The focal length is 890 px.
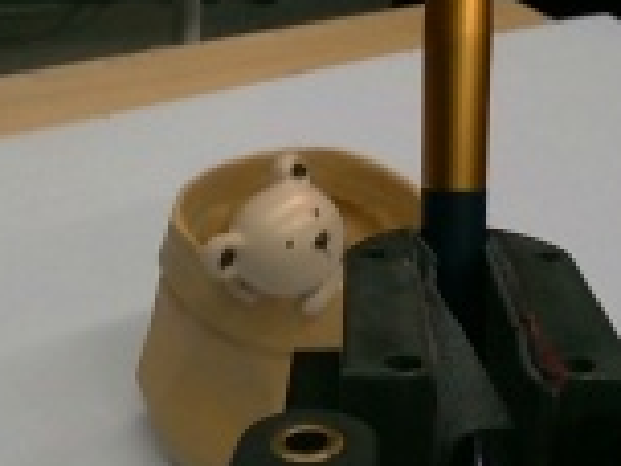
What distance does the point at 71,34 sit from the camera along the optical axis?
7.057ft

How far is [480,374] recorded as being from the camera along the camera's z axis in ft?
0.277

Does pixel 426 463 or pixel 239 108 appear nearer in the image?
pixel 426 463

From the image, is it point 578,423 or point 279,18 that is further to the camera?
point 279,18

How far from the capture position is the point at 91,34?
2.164m

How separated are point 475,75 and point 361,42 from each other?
1.644ft

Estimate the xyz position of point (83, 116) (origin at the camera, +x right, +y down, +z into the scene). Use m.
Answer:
(-0.118, -0.061, 0.476)

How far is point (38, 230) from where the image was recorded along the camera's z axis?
0.357 meters

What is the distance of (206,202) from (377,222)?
0.175 feet

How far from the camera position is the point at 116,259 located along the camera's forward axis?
13.68 inches

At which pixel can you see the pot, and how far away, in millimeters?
[243, 329], 224 millimeters

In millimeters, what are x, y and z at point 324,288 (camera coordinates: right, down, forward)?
(4, 14, 216)

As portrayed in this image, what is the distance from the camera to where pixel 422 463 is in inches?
2.97

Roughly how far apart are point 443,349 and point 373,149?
0.357 metres

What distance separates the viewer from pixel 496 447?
0.280 ft

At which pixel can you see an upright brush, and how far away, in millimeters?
(459, 38), 109 millimeters

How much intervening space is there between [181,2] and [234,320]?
1.732 m

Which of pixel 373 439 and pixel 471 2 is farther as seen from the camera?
pixel 471 2

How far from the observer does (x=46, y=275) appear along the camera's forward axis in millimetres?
336
